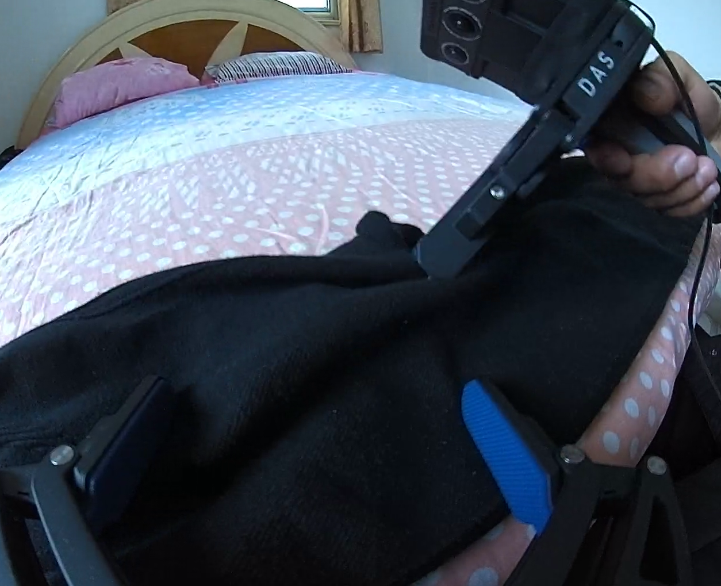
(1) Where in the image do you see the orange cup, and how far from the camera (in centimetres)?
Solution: I don't see an orange cup.
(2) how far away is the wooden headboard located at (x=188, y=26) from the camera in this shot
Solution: The depth is 118.3 centimeters.
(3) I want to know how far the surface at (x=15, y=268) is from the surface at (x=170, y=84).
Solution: approx 124.4 centimeters
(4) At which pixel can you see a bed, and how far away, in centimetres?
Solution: (x=211, y=187), 27.1 centimeters
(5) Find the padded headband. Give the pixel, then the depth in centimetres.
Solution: I don't see the padded headband anywhere in the frame.
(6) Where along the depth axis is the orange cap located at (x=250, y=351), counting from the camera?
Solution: There isn't an orange cap in this view.
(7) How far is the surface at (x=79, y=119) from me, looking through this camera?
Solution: Somewhere near 85.8 centimeters.
